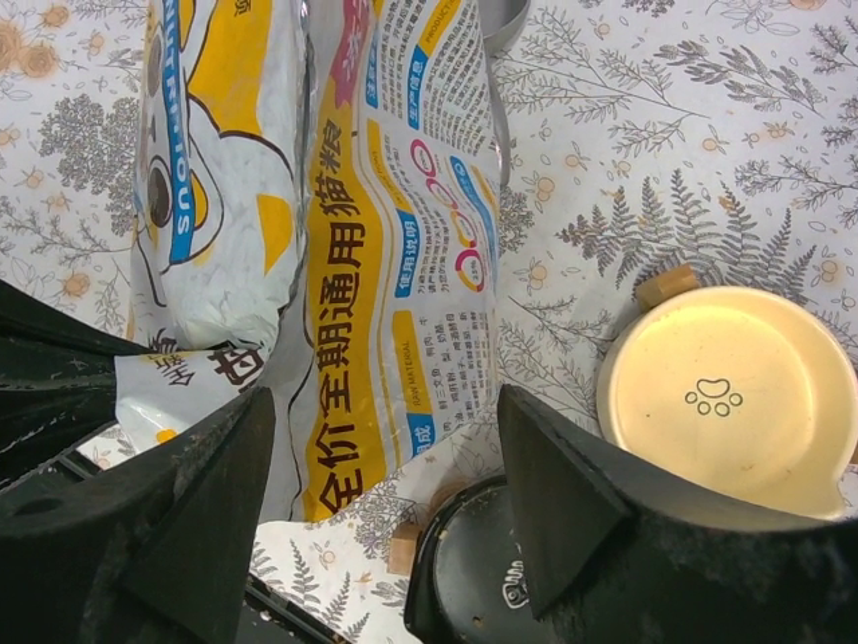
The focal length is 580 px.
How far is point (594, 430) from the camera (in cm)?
36.7
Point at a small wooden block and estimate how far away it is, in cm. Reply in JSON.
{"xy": [672, 282], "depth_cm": 32.7}
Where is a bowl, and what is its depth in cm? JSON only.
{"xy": [727, 395], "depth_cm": 33.5}
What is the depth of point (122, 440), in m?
0.411
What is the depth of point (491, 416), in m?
0.377
